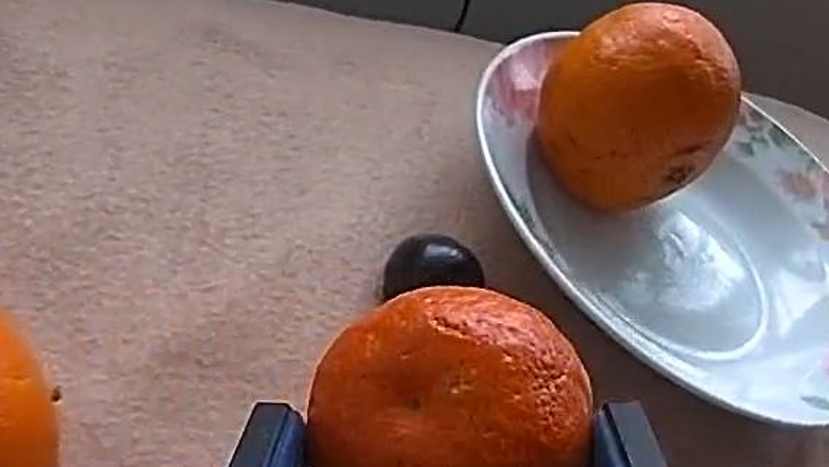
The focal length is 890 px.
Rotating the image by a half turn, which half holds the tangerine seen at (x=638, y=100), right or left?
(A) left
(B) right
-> A
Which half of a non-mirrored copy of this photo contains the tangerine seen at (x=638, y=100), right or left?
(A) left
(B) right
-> B
